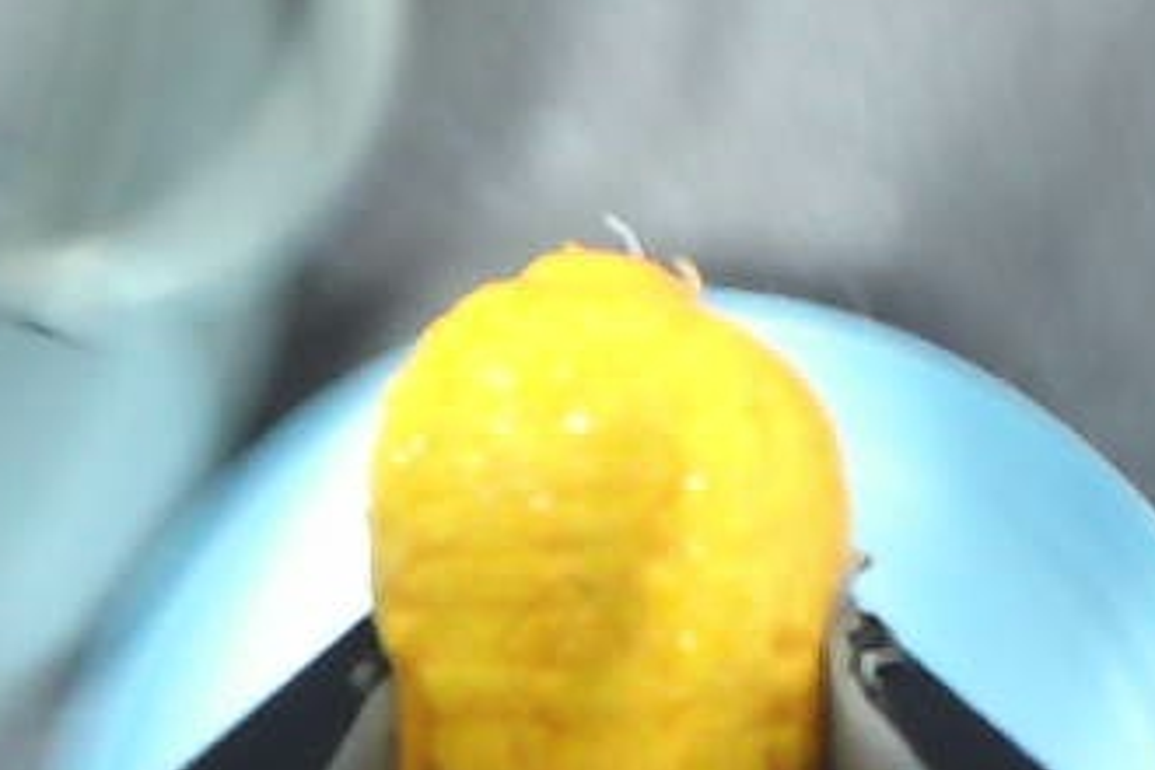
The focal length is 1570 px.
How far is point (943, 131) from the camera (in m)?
0.30
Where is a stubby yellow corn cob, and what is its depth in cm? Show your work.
Location: (610, 505)
Edges: (401, 717), (821, 728)
Size in pixels = √((821 - 401)² + (728 - 717)²) = 420 px
Real size ≈ 3.1 cm
Distance = focal length · real size / size in pixels = 1570 · 3.1 / 420 = 11.6 cm
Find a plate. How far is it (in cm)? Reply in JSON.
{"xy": [1030, 579], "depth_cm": 27.2}
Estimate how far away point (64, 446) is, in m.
0.21
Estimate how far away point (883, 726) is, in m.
0.11
